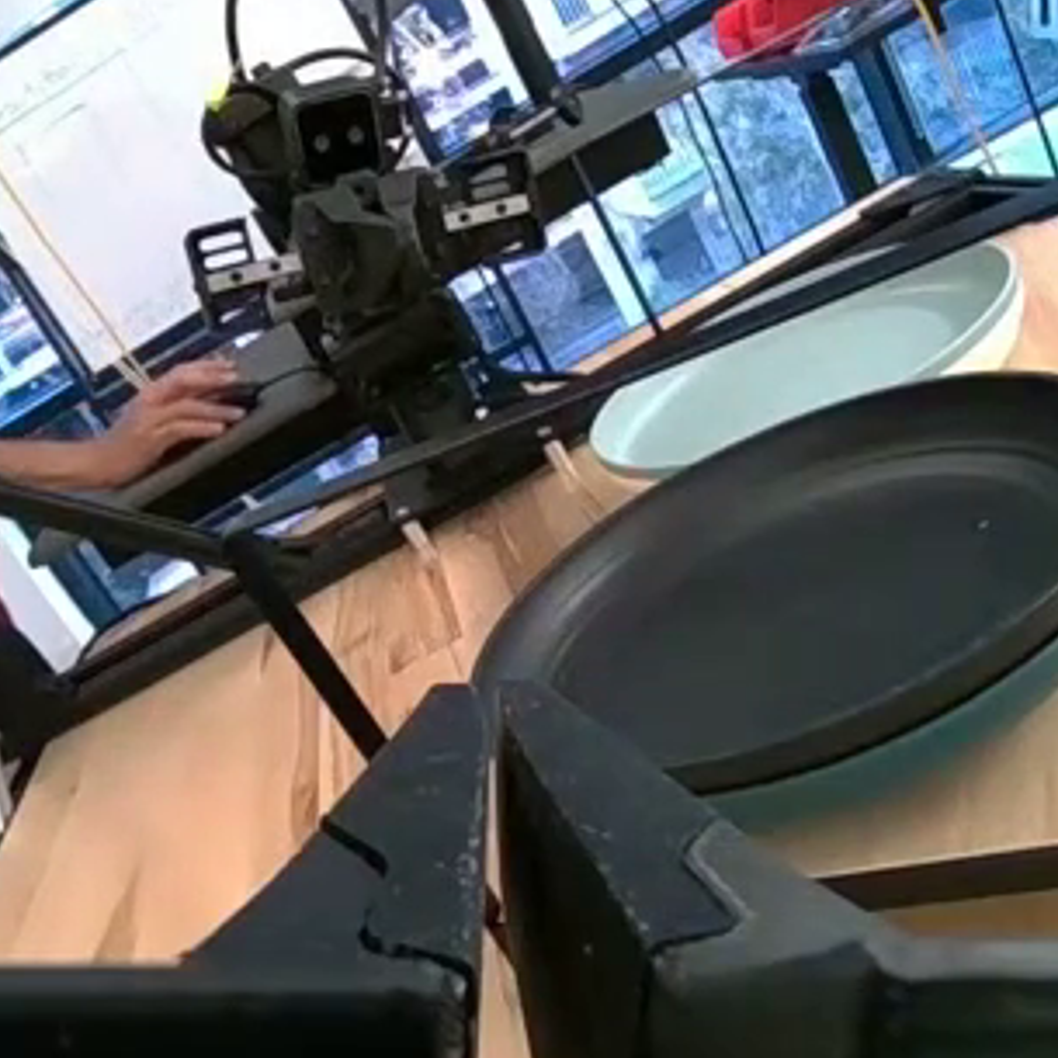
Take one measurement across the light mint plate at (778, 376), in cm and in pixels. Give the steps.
True size ≈ 19.5 cm
Edge pixels: (592, 437), (1020, 295)
Apparent size = √((1020 - 592)² + (437 - 295)²) = 451 px
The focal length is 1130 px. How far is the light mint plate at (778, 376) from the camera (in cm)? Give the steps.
Depth = focal length · true size / apparent size = 1130 · 19.5 / 451 = 48.9 cm
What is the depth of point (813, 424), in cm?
40.0
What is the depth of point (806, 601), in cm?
34.6
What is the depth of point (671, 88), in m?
1.06
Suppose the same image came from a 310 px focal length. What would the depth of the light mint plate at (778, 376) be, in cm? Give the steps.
Depth = focal length · true size / apparent size = 310 · 19.5 / 451 = 13.4 cm
